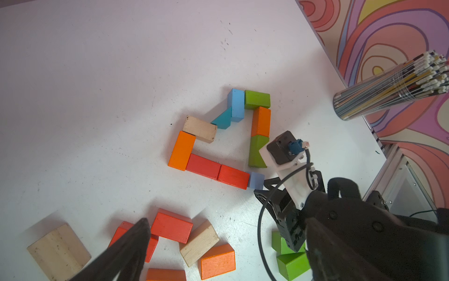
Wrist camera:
(1) From end to end, how long is the plain wood brick at [200, 129] in meters? Roughly is fine.
Solution: 0.06 m
(2) I'm wondering whether the orange brick at [182, 150] is less wide than 0.059 m. (Y/N)
Solution: Y
(3) Determine the length of the orange brick at [182, 150]. Report lengths in meters. Roughly is fine.
Solution: 0.06 m
(4) How far apart, point to point, are the plain wood brick at [200, 129] and the orange brick at [182, 150] in meters? Roughly is fine.
Solution: 0.05 m
(5) Work out how far the plain wood brick at [200, 129] is from the camera's viewpoint. Report lengths in meters. Roughly is fine.
Solution: 0.28 m
